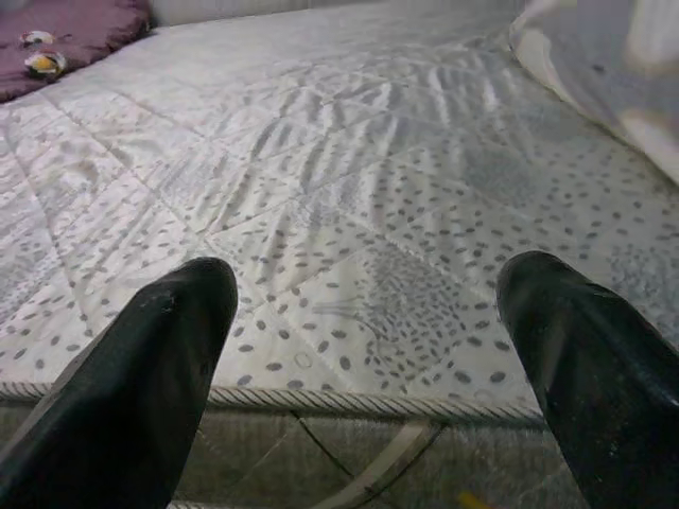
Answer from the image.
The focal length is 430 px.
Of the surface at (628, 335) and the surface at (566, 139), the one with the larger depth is the surface at (566, 139).
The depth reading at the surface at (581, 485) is 0.072 m.
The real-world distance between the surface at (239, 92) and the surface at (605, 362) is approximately 0.709 m.
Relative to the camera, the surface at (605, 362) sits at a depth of 0.066 m.
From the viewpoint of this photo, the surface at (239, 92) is 0.688 m away.
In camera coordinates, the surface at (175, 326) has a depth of 0.071 m.
